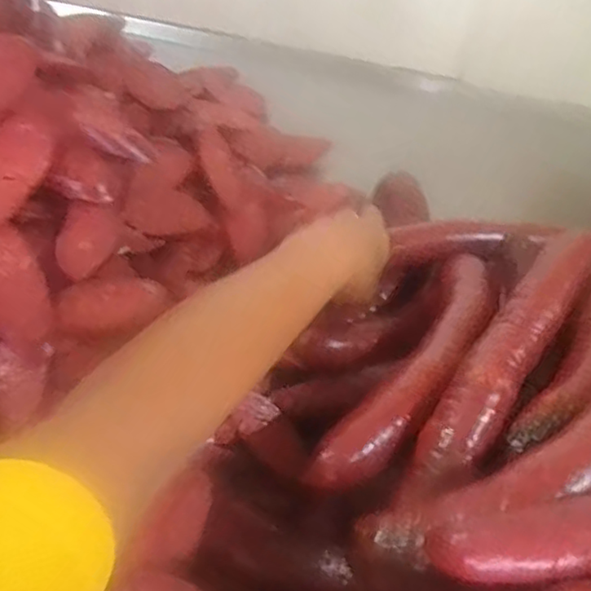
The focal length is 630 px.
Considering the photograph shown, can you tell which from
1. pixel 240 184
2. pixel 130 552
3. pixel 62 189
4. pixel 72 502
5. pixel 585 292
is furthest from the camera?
pixel 240 184

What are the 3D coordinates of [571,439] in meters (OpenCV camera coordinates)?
(0.141, 0.075, 0.331)

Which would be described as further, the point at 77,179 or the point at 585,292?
the point at 585,292

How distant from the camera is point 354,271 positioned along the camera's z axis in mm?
426

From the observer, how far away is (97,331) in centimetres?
39.4

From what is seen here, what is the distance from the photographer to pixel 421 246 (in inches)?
22.10

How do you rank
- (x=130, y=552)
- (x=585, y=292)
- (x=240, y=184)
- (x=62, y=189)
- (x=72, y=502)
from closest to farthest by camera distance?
(x=72, y=502) < (x=130, y=552) < (x=62, y=189) < (x=585, y=292) < (x=240, y=184)

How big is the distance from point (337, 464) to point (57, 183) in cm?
24.7

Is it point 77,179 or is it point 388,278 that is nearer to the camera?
point 77,179

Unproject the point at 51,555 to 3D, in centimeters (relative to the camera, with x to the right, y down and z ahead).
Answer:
(-8.1, 8.6, 19.5)

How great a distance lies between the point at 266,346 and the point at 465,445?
0.402ft

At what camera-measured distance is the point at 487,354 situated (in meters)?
0.394

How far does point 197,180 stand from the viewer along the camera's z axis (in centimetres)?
52.0

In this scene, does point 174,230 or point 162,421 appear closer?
point 162,421

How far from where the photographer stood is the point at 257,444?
417 millimetres

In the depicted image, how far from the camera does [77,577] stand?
7.96 inches

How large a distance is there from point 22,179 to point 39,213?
22 mm

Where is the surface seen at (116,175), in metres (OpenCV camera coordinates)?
(-0.124, -0.081, 0.436)

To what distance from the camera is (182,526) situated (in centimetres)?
35.4

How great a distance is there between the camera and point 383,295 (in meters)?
0.559

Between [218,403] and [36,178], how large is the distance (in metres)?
0.193

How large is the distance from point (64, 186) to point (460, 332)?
0.285 m

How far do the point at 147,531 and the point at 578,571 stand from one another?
0.218 metres
